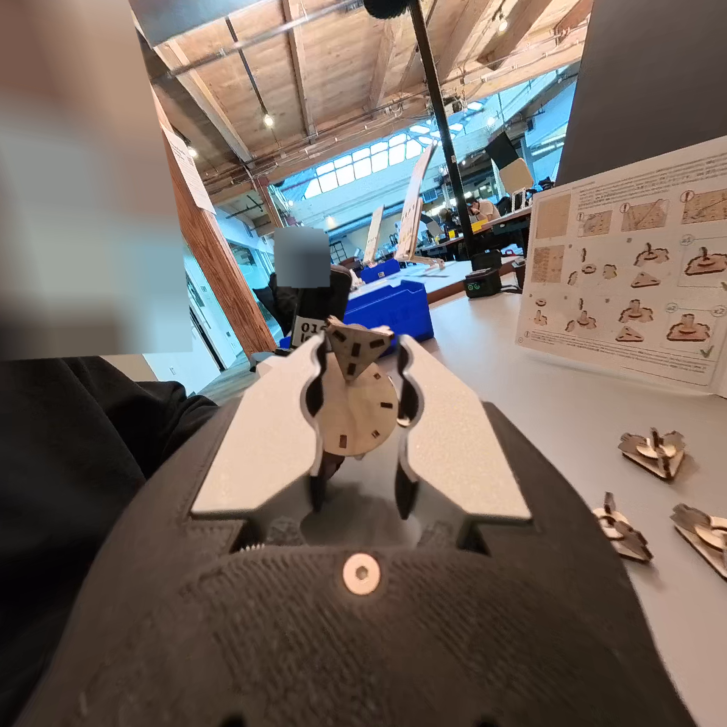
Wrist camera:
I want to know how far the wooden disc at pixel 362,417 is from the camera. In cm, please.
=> 14.4 centimetres.
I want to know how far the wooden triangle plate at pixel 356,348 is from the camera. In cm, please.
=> 13.8 centimetres.
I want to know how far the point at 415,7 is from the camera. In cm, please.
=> 133.6 centimetres.
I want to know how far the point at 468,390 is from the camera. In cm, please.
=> 9.7 centimetres.
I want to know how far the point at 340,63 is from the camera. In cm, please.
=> 427.4 centimetres.
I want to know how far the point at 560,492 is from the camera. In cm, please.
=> 6.7 centimetres.
